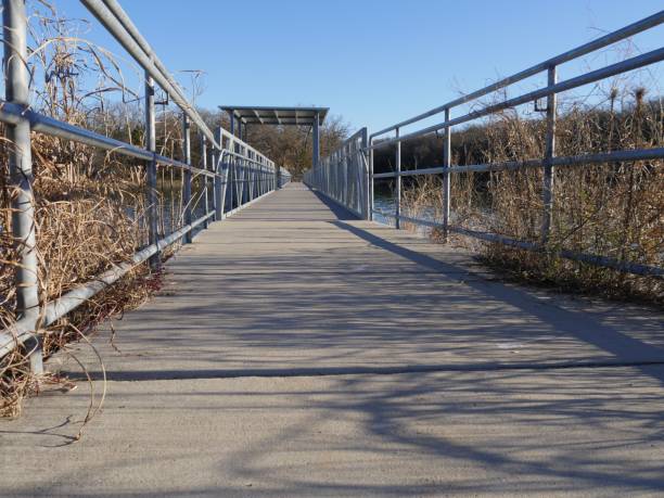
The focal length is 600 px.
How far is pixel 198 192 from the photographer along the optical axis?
5355 millimetres

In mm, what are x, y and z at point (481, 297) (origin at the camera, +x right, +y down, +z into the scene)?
(769, 252, 3070)

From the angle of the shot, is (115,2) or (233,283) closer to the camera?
(115,2)

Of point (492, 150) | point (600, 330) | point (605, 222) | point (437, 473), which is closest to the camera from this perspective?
point (437, 473)

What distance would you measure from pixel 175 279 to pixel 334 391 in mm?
2038

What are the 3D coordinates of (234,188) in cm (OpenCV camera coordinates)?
(-173, -108, 1062)

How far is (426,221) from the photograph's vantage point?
18.6 ft

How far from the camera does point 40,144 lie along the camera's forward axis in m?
2.10

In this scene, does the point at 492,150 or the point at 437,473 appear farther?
the point at 492,150

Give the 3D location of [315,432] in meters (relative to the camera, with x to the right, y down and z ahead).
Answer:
(-0.04, 0.47, 1.54)

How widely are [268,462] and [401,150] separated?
21.0 feet

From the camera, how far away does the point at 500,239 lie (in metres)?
3.83

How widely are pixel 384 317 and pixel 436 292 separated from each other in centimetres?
65

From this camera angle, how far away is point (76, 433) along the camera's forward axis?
1.51m

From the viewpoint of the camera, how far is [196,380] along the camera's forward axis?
1.88 metres

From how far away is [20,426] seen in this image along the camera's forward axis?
1533mm

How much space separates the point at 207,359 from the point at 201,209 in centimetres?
432

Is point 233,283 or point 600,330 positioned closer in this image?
point 600,330

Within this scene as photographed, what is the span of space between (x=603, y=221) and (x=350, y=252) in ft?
7.22

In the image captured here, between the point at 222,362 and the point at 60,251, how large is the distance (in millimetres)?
643

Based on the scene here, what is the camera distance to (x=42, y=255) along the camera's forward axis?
5.92ft

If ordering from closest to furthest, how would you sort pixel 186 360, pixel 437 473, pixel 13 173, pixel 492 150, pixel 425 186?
pixel 437 473
pixel 13 173
pixel 186 360
pixel 492 150
pixel 425 186

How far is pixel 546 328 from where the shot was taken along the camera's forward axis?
2457 millimetres
